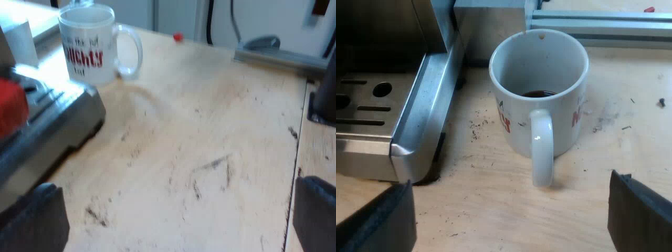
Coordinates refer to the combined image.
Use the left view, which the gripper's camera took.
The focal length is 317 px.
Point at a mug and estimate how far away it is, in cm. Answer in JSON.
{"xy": [89, 44], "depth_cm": 45.3}
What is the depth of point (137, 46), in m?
0.481
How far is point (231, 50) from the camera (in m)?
0.628
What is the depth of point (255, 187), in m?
0.361
